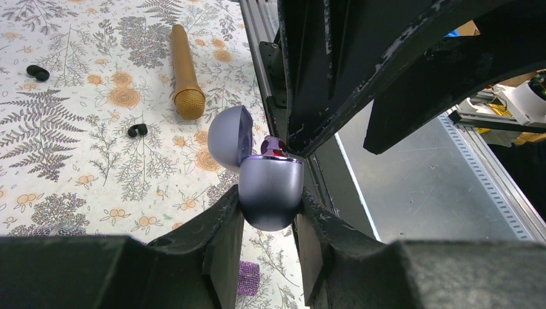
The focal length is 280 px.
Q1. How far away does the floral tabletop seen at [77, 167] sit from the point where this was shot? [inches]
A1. Approximately 13.9 inches

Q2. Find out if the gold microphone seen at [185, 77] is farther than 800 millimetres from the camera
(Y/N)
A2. N

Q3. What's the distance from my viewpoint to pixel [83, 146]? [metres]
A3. Approximately 0.371 metres

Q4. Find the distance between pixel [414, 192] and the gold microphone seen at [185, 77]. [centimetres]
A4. Approximately 46.1 centimetres

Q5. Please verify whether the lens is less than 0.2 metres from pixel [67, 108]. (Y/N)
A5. N

